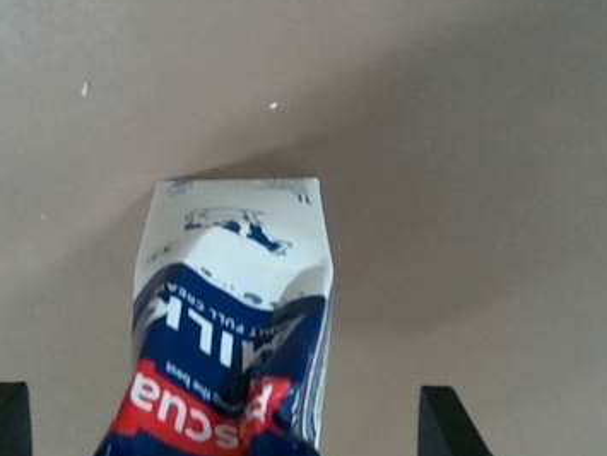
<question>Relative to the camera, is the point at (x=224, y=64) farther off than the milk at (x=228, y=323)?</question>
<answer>Yes.</answer>
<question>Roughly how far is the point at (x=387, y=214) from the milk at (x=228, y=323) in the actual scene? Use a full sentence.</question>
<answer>The 3D distance between the point at (x=387, y=214) and the milk at (x=228, y=323) comes to 14.8 centimeters.</answer>
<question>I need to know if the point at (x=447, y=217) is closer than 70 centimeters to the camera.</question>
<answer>Yes.</answer>
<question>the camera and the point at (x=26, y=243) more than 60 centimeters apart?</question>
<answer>No.</answer>
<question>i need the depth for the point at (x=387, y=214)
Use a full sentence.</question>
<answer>From where the picture was taken, the point at (x=387, y=214) is about 32.2 centimeters away.</answer>
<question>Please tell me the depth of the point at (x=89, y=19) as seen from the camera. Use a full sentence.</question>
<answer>The depth of the point at (x=89, y=19) is 27.1 centimeters.</answer>
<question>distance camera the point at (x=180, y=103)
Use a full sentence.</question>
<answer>From the lens, the point at (x=180, y=103) is about 29.0 centimeters away.</answer>
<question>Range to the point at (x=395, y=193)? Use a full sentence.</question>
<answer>The z-distance from the camera to the point at (x=395, y=193) is 31.8 centimeters.</answer>
